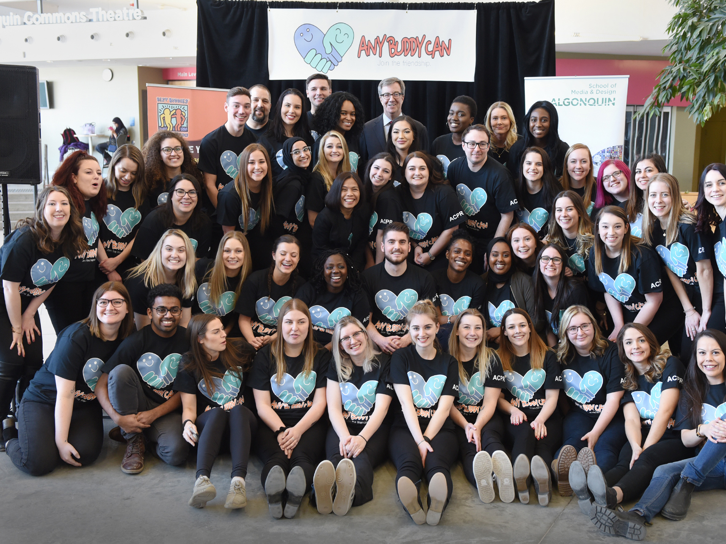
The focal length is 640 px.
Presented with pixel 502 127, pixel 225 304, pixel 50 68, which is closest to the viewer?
pixel 225 304

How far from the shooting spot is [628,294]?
3.10 metres

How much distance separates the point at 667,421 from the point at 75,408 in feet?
8.63

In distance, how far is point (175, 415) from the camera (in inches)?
116

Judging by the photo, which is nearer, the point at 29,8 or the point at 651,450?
the point at 651,450

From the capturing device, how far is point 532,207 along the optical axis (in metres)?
3.61

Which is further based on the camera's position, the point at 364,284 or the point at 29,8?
the point at 29,8

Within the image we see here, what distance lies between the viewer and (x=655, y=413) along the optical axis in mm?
2727

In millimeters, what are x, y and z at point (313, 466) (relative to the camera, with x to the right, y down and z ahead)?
(-207, 810, 2651)

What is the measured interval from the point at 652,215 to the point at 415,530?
186 centimetres

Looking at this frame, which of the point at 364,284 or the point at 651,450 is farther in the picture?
the point at 364,284

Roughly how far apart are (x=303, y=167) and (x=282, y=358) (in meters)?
1.19

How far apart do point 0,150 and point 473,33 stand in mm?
3770

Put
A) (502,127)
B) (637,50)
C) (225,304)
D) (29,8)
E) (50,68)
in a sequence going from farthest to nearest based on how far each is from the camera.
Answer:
(50,68), (29,8), (637,50), (502,127), (225,304)

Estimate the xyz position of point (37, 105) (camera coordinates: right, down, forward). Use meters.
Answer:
(-1.70, -0.87, 3.36)

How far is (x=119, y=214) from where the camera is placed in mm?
3454

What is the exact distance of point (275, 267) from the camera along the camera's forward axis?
127 inches

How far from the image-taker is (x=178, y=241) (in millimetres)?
3096

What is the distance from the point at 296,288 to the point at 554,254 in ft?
4.24

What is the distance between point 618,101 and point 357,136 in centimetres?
240

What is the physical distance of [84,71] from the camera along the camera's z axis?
13764 millimetres

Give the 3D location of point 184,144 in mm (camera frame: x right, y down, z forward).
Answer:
(-998, -714, 3595)

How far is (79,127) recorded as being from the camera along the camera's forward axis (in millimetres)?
14138
